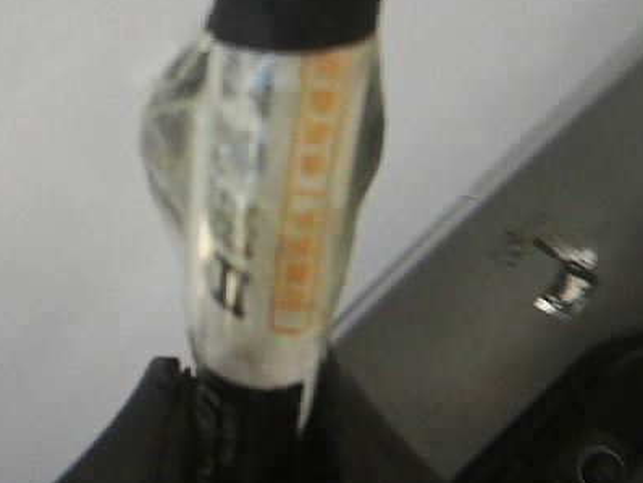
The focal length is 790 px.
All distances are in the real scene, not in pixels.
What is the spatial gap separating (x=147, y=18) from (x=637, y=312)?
1007 millimetres

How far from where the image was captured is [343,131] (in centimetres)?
8.1

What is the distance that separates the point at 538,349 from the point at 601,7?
76.4 cm

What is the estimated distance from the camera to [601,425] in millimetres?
942

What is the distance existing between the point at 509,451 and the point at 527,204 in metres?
0.34

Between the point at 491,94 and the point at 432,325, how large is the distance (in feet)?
2.46

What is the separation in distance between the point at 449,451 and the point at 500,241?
296 mm

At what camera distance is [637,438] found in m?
0.93

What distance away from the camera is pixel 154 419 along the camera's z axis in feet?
0.33

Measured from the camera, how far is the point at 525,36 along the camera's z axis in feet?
1.26

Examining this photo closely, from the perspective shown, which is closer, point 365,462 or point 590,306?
point 365,462

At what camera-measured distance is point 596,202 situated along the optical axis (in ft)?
3.76

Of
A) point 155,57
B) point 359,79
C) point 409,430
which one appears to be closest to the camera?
point 359,79

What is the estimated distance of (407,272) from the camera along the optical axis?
1.417 ft

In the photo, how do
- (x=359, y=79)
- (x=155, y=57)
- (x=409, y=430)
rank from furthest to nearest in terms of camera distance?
(x=409, y=430)
(x=155, y=57)
(x=359, y=79)

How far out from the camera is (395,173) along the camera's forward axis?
37.9cm

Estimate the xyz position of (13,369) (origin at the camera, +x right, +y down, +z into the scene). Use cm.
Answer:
(-11.5, 4.8, 28.8)

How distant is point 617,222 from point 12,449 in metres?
0.99

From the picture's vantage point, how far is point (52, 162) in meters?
0.25

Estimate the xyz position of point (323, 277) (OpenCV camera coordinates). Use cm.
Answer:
(0.0, 0.4, 9.1)

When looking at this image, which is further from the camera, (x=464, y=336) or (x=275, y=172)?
(x=464, y=336)

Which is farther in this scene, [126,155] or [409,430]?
[409,430]

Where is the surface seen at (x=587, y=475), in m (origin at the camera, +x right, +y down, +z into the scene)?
(0.285, 0.253, 0.893)
